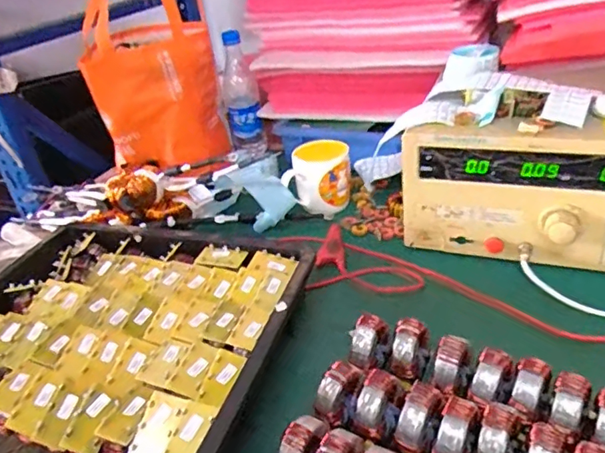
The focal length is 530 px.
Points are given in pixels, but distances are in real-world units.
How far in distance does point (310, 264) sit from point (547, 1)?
1.749ft

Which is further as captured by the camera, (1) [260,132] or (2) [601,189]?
(1) [260,132]

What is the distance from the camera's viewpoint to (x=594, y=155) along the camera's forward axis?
56.1 centimetres

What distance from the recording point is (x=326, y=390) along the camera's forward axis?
45.7cm

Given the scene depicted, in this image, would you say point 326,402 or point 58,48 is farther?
point 58,48

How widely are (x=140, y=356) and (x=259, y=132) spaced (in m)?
0.597

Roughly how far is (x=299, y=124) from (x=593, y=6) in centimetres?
46.7

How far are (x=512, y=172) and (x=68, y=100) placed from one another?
0.857 m

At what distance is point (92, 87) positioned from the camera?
84.6cm

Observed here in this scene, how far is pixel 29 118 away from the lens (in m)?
0.949

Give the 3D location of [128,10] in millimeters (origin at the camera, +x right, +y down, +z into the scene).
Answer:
(-360, -449, 1096)

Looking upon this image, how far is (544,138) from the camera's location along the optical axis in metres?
0.573

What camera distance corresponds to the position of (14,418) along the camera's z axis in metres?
0.464

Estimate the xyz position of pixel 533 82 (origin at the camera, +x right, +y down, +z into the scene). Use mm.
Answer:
(283, -176, 648)

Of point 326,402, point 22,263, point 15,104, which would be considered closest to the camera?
point 326,402

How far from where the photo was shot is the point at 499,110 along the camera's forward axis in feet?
2.064

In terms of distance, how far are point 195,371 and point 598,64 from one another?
704mm

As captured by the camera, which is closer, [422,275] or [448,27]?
[422,275]

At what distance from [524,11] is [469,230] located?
35.8 centimetres

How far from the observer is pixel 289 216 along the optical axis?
788 mm

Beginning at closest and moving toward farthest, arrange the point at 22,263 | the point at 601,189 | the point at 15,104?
the point at 601,189, the point at 22,263, the point at 15,104

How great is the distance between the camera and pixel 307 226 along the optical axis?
0.765 m

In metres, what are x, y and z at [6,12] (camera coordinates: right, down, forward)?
(-0.520, -0.376, 0.930)
